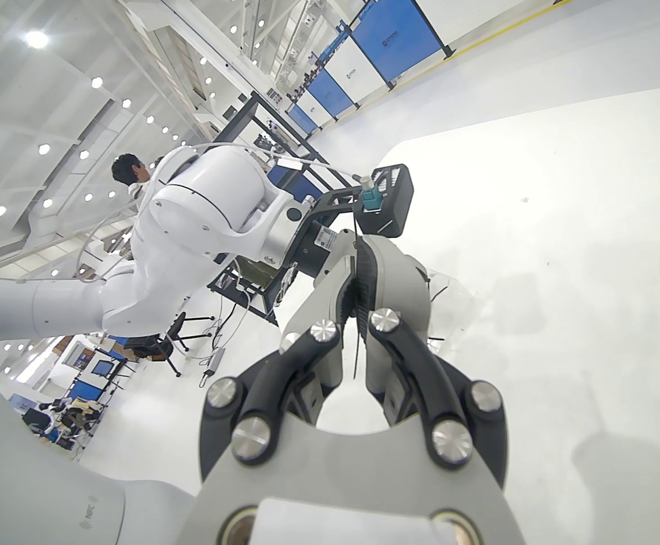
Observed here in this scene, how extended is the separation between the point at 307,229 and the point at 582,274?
0.26 meters

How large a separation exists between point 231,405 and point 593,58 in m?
2.29

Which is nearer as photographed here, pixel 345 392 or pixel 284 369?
pixel 284 369

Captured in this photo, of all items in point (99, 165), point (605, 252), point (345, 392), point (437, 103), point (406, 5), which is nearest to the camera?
point (605, 252)

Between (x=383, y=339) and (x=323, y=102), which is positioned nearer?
(x=383, y=339)

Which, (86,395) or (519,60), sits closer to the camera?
(519,60)

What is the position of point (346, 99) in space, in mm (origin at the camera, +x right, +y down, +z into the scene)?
(347, -3239, 4826)

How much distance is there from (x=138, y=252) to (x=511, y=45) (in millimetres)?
3196

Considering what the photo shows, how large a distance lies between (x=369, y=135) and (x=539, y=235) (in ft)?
12.63

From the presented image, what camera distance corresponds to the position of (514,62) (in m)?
1.89

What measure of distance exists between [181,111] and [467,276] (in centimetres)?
725.5

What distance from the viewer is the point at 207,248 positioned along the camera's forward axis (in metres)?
0.28

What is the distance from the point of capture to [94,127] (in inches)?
185.37

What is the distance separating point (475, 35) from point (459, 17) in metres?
0.28

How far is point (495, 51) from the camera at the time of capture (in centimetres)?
223.5

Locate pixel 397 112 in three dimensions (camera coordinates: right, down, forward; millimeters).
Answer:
(901, -2084, 3337)

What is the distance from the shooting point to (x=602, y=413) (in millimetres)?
173

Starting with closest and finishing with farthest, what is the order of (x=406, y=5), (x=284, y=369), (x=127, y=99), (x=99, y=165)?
(x=284, y=369)
(x=406, y=5)
(x=127, y=99)
(x=99, y=165)

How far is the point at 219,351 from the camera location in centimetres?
339.3

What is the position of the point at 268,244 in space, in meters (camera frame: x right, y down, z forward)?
(-0.056, -0.027, 0.268)

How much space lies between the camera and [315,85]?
4.96m

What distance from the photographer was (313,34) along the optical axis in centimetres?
454.7

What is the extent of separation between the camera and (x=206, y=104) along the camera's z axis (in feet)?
18.26
